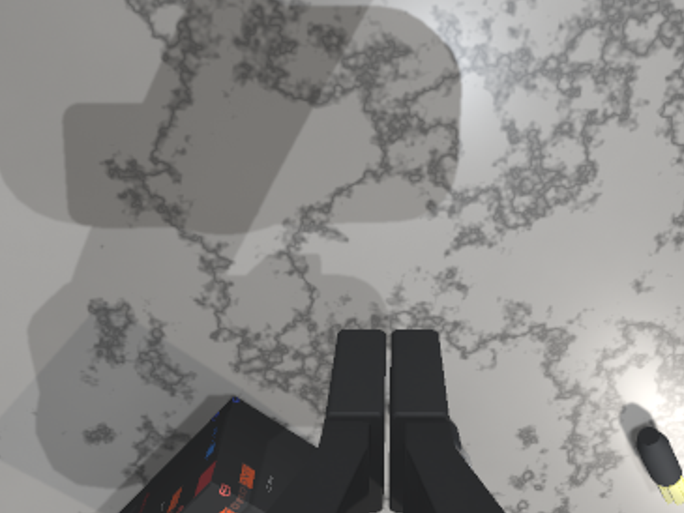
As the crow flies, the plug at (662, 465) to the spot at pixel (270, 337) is 18.0 cm.
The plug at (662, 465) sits 25.5 cm from the camera.
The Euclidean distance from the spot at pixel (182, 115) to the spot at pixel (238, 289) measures 7.1 cm.
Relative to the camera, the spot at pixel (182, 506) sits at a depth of 22.5 cm.
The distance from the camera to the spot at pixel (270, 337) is 24.3 cm.
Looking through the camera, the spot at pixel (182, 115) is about 19.9 cm away.
